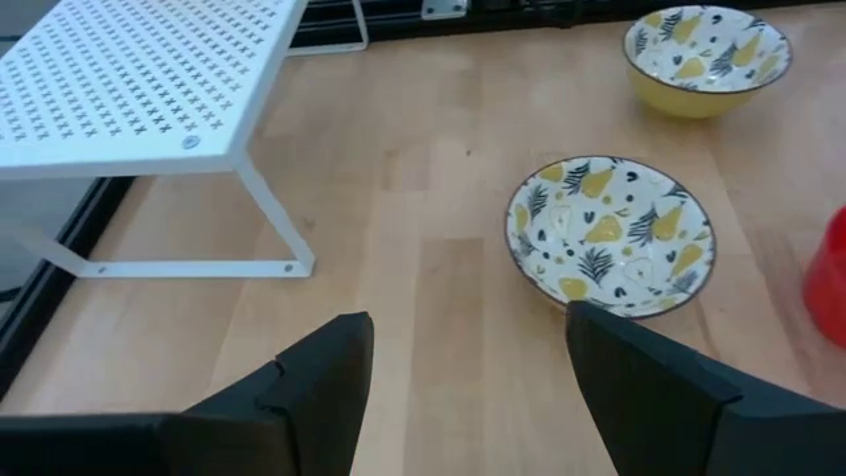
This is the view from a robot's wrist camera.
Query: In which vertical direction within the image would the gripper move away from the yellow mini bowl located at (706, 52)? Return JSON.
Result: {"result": "down"}
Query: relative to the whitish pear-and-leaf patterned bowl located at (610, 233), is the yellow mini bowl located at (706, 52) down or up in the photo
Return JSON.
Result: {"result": "up"}
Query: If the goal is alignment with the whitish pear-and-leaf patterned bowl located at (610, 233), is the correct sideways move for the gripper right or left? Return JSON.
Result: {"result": "right"}
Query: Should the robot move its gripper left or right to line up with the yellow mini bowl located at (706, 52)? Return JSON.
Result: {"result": "right"}
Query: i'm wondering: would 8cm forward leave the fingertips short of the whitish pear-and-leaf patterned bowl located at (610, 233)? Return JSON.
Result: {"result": true}
